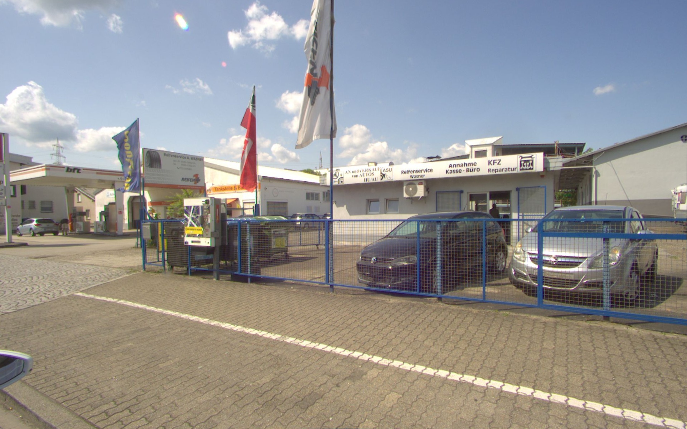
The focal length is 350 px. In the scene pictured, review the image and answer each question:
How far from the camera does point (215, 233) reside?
760 cm

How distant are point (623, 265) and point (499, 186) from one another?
31.9 feet

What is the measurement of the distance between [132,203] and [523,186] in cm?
4273

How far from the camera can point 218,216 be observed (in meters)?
7.84

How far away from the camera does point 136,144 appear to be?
17212mm

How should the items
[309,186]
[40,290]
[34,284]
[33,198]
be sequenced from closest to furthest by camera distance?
[40,290] < [34,284] < [309,186] < [33,198]

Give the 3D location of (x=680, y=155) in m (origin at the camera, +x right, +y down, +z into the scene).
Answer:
(24.01, -4.50, 25.09)

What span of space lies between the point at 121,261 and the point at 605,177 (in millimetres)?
32216

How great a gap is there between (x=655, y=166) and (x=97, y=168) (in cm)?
4147

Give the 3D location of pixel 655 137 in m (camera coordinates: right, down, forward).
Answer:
(22.88, -5.94, 25.81)

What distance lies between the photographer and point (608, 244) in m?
4.21

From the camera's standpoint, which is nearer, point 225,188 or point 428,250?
point 428,250

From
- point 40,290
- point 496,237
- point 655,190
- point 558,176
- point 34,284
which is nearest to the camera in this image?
point 496,237

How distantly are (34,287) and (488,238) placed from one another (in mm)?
9103

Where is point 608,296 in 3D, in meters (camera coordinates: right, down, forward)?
(3.64, 0.99, 4.83)

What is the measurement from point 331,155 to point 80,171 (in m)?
27.0

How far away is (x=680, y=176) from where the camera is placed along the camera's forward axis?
25.1m

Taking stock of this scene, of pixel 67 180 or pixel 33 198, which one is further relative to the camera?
pixel 33 198

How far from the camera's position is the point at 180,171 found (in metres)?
10.4

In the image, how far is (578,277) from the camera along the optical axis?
504cm

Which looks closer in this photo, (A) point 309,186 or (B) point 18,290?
(B) point 18,290

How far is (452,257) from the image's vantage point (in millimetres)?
5262

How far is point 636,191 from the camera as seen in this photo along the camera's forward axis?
86.7 ft
